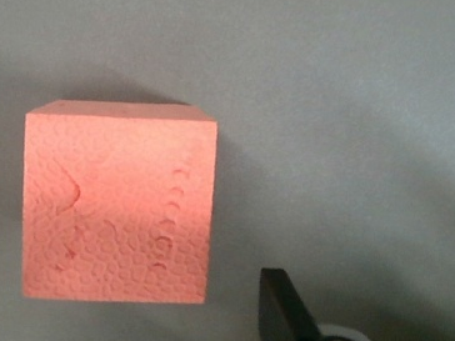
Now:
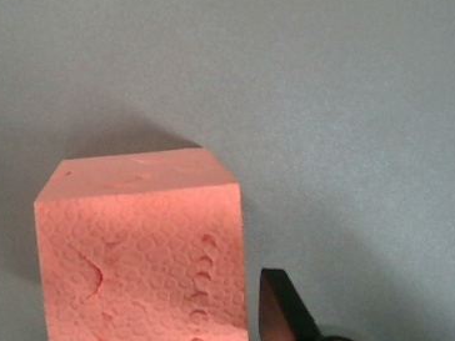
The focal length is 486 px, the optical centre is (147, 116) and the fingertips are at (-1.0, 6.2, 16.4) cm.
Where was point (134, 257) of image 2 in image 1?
[111, 178]
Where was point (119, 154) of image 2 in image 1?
[109, 101]
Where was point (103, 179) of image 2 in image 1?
[92, 109]
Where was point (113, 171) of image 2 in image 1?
[101, 107]
